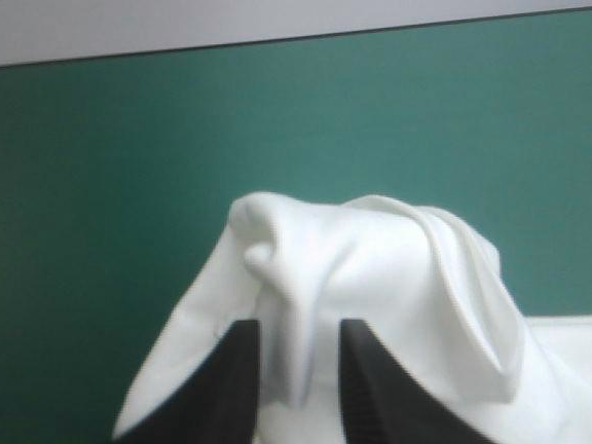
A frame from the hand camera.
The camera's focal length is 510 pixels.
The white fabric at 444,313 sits 2.6 inches from the gripper's fingertips.
